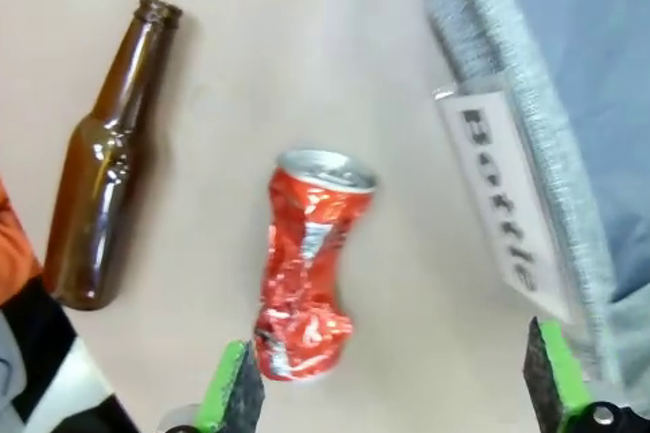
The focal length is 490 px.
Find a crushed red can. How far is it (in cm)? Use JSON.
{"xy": [322, 188], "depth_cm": 22.2}
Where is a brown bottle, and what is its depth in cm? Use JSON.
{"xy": [104, 162], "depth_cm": 25.0}
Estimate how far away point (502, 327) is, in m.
0.27
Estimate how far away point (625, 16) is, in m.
0.21
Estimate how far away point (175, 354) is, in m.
0.33
